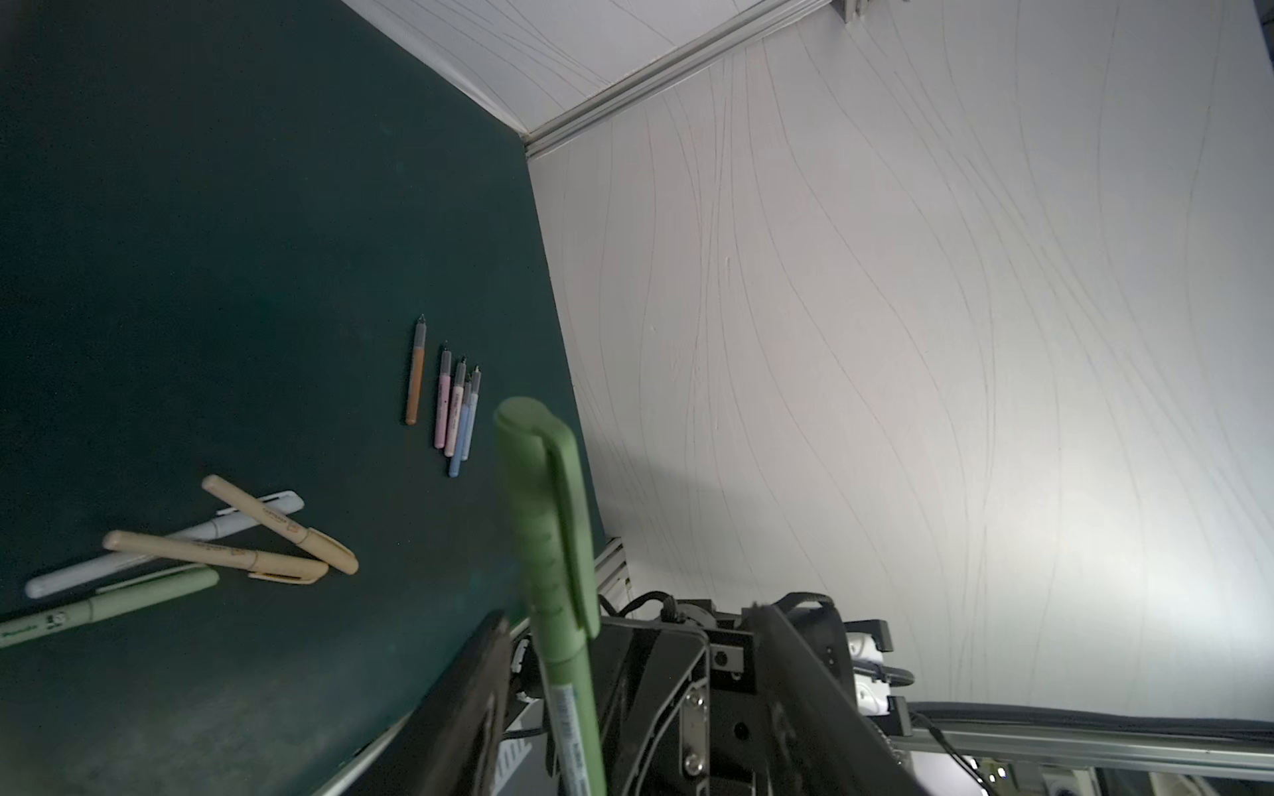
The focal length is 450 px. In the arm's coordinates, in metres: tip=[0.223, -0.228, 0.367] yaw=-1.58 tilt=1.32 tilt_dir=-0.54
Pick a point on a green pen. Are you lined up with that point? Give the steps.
Green pen: at (564, 568)
Going straight down, the gripper lands at: (8, 656)
Gap right in the picture ≈ -0.021 m (measured parallel to the ground, though from here the point appears right of the landing spot)
Gap up in the picture ≈ 0.011 m
Picture right, in the arm's axes = (cos(yaw), sin(yaw)) = (cos(-1.58), sin(-1.58)) = (-0.009, -1.000)
Picture up, in the arm's axes = (-sin(yaw), cos(yaw)) = (1.000, -0.009)
Move = gap right × picture right + gap up × picture up = -0.021 × (-0.009, -1.000) + 0.011 × (1.000, -0.009) = (0.011, 0.021) m
Goal = tip + move = (0.223, -0.228) + (0.011, 0.021) = (0.234, -0.207) m
Length of the move = √(0.011² + 0.021²) = 0.024 m
Lined up (within 0.02 m)? 0.024 ≥ 0.02, so no
